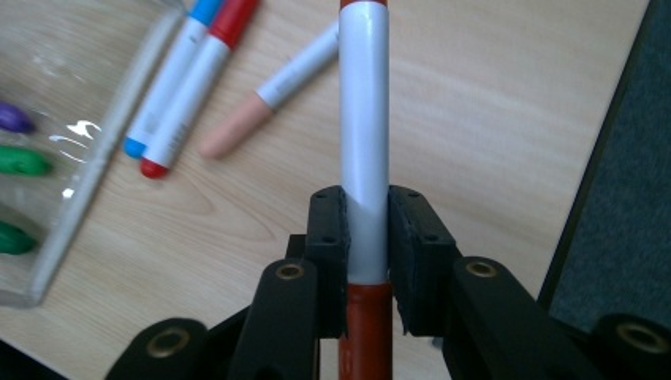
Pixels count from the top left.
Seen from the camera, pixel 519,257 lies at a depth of 0.182 m.
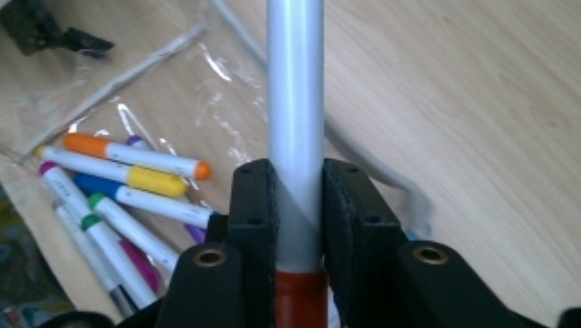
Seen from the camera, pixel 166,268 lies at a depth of 0.296 m.
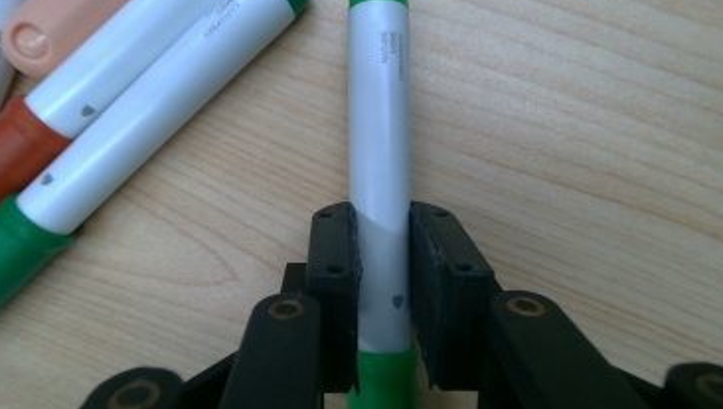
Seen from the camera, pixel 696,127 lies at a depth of 0.115 m.
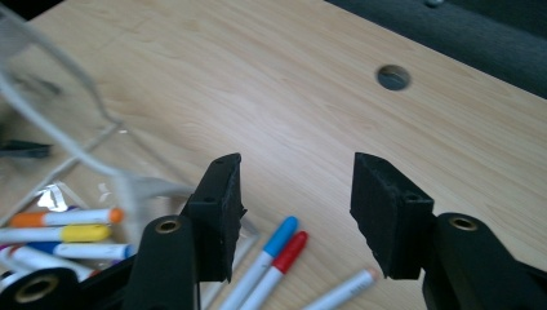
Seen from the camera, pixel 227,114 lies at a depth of 0.377 m.
